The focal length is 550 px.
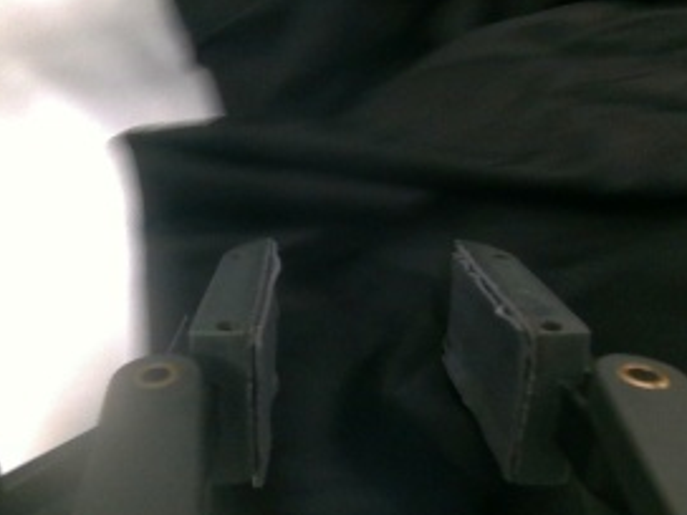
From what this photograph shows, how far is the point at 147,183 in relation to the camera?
0.162 m

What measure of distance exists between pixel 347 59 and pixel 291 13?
0.030m

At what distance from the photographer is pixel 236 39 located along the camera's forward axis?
191 millimetres

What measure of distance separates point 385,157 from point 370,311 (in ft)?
0.152

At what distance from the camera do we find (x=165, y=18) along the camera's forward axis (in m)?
0.191

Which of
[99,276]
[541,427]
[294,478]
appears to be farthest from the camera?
[99,276]

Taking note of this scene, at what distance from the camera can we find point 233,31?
192 millimetres

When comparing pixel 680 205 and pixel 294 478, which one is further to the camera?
pixel 680 205

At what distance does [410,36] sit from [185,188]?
9.4 cm

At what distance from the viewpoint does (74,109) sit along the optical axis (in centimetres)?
17.7

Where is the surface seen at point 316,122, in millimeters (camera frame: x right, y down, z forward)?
(-8, -42, 170)

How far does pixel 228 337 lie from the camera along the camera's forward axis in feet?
0.234

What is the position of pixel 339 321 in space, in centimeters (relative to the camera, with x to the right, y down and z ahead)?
(-0.1, 1.6, 14.1)

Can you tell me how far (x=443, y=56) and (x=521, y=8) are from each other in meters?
0.034

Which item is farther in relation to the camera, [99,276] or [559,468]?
[99,276]

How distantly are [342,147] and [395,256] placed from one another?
35 mm

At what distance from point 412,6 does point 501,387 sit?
0.496 ft

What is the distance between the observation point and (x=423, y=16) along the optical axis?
19.0 cm

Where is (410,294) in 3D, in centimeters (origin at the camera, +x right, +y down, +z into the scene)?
(1.7, 0.9, 14.4)

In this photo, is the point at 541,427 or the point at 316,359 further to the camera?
the point at 316,359

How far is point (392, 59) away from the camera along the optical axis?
184 millimetres

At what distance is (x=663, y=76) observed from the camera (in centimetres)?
18.0

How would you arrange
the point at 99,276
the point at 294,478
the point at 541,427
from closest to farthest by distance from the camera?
the point at 541,427 < the point at 294,478 < the point at 99,276
